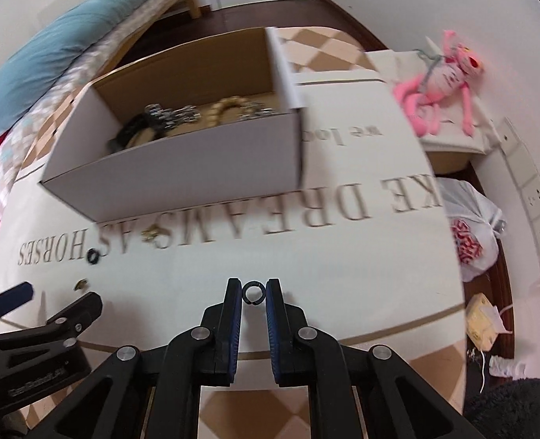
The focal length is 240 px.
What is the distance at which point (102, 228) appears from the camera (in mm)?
172

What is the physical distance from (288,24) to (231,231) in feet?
5.464

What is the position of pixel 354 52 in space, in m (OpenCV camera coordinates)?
(0.112, -0.211, 0.242)

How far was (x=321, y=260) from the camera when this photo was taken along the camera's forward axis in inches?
5.72

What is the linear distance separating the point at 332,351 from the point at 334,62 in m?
0.285

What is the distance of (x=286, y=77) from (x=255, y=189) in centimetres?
7.5

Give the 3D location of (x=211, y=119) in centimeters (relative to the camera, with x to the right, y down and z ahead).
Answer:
(-5.0, -8.8, 19.5)

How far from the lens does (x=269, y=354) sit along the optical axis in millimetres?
125

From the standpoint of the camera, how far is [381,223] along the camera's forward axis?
0.496 ft

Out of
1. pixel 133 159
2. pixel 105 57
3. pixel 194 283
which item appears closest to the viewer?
pixel 133 159

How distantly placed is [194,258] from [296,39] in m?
0.310

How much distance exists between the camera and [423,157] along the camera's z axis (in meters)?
0.170

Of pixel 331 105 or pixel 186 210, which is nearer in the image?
pixel 186 210

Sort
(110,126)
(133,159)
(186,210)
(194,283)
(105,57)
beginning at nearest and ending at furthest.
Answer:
(133,159)
(194,283)
(186,210)
(110,126)
(105,57)

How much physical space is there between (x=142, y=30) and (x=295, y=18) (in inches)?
43.11

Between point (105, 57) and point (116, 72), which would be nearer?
point (116, 72)

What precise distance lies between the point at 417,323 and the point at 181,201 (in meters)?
0.178

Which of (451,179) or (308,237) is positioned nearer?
(308,237)

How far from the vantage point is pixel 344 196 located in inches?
6.36

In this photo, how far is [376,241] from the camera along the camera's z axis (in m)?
0.146

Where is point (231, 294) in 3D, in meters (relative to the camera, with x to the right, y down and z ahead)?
(-0.016, 0.033, 0.101)

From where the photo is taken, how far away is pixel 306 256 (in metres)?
0.148

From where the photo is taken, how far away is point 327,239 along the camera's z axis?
5.92 inches
